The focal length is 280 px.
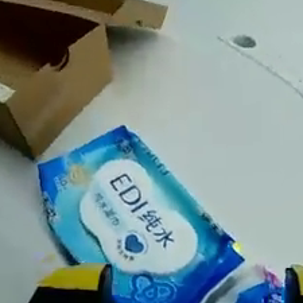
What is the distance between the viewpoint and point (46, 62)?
1.343 feet

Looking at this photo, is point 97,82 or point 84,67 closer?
point 84,67

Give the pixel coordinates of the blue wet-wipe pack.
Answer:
(140,236)

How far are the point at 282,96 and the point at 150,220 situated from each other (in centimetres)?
26.6

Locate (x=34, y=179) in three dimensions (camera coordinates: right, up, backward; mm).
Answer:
(-129, -32, -294)

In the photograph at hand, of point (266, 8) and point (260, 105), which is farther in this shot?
point (266, 8)

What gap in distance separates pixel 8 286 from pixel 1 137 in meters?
0.183

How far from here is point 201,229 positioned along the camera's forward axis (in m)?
0.227

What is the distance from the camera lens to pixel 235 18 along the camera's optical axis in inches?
19.62

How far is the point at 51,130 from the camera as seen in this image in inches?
12.34

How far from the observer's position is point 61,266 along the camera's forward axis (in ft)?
0.788

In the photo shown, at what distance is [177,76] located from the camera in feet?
1.280

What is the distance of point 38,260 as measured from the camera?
243mm

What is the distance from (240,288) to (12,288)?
0.662 feet

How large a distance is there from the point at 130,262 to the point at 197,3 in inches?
20.49

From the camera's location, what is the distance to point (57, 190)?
240 mm

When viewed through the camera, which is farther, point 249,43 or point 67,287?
point 249,43

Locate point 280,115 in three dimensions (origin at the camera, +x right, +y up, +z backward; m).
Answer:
(0.169, 0.047, -0.345)
